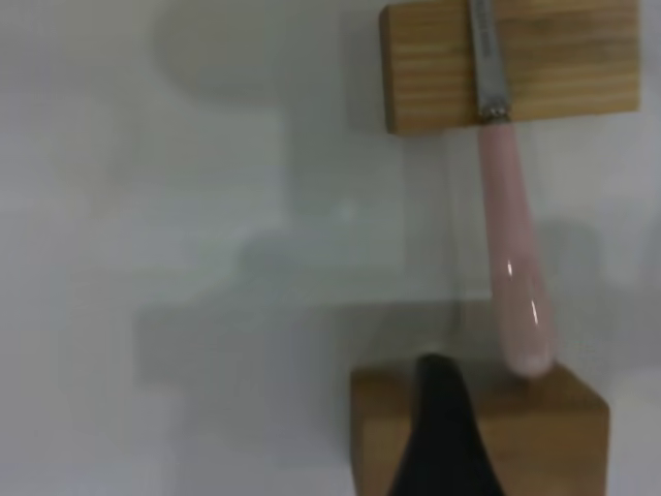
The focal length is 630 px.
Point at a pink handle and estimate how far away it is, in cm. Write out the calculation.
Location: (522, 304)
Opposite edges: (489, 254), (535, 246)
Apparent size = √((535 - 489)² + (254 - 246)²) = 47 px
True size ≈ 1.2 cm
Depth = focal length × true size / apparent size = 630 × 1.2 / 47 = 16.1 cm
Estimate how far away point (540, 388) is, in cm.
16.9
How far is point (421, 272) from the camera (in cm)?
18.7
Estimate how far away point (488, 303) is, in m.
0.19
